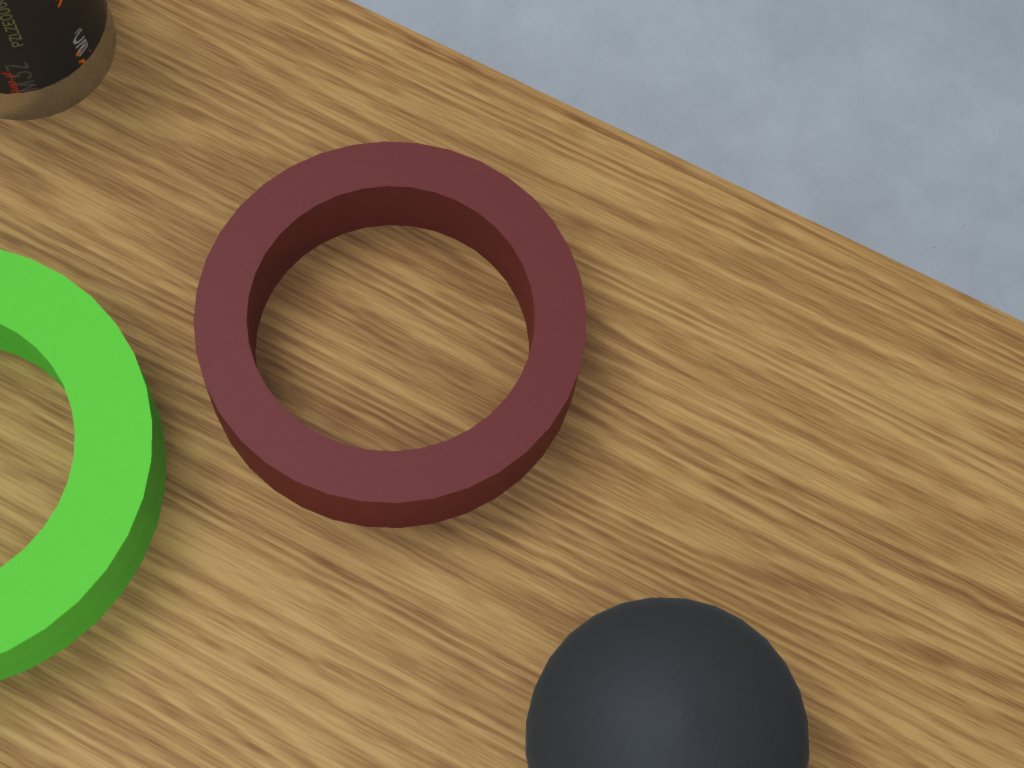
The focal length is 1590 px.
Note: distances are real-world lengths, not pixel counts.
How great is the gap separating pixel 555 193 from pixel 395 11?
0.42 m

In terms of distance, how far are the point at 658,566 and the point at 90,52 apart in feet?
0.71

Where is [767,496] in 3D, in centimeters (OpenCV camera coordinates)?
(7.0, 3.1, 43.3)

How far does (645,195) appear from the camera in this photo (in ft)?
1.52

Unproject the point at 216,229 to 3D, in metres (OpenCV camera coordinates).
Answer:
(-0.084, -0.044, 0.452)

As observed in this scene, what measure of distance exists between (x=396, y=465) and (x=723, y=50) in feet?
1.68

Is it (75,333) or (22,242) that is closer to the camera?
(75,333)

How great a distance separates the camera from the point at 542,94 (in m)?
0.47

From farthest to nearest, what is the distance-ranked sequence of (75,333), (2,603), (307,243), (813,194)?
1. (813,194)
2. (307,243)
3. (75,333)
4. (2,603)

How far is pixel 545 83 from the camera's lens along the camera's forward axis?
841 millimetres

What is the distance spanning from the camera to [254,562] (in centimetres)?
41.9

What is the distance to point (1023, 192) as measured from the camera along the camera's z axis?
0.83 metres

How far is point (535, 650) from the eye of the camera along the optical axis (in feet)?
1.36

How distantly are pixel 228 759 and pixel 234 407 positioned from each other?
0.09 meters

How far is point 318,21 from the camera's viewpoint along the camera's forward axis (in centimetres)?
47.8

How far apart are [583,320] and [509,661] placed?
92 mm

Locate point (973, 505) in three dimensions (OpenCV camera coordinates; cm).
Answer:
(12.6, 3.3, 43.5)

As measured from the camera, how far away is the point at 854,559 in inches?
16.85

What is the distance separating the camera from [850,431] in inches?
17.36

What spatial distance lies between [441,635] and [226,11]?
20.0 centimetres

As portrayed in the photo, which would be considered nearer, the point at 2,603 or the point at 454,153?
the point at 2,603

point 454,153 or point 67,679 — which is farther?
point 454,153

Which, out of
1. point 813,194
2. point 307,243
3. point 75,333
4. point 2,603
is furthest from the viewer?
point 813,194
